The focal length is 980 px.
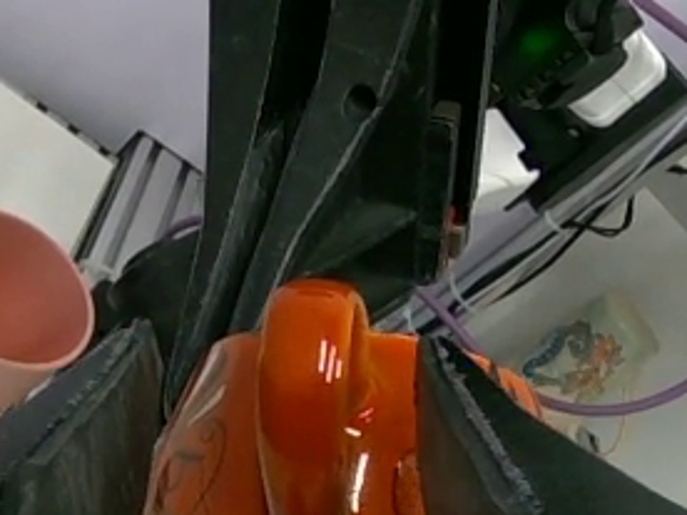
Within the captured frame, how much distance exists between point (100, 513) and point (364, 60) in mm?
133

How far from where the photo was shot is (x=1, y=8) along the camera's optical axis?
0.741m

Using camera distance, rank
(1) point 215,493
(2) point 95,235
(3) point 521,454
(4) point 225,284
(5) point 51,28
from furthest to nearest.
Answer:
(5) point 51,28
(2) point 95,235
(4) point 225,284
(1) point 215,493
(3) point 521,454

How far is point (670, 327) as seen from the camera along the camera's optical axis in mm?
946

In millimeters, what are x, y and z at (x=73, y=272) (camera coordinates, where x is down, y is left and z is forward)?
(7, 129, 461)

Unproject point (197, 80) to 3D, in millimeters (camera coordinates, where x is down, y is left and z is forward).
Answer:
(-142, 117, 778)

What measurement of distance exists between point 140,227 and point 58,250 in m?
0.273

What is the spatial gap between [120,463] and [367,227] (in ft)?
0.419

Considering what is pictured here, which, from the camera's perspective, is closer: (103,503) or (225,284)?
(103,503)

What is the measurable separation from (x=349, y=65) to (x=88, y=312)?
0.275 meters

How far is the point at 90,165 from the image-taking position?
0.741m

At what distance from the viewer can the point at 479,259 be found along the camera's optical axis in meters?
0.816

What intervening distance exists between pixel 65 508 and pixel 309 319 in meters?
0.055

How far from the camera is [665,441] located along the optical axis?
1055 mm

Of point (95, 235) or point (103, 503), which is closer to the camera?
point (103, 503)

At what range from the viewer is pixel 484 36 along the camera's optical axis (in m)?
0.242

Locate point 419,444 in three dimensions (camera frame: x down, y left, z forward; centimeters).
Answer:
(2.7, -1.1, 14.4)

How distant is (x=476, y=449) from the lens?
0.319 feet

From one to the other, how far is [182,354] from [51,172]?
53.0cm

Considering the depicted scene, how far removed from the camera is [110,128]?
2.630ft

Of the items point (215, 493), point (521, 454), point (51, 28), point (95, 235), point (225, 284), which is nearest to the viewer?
point (521, 454)

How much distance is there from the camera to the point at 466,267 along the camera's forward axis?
824 mm
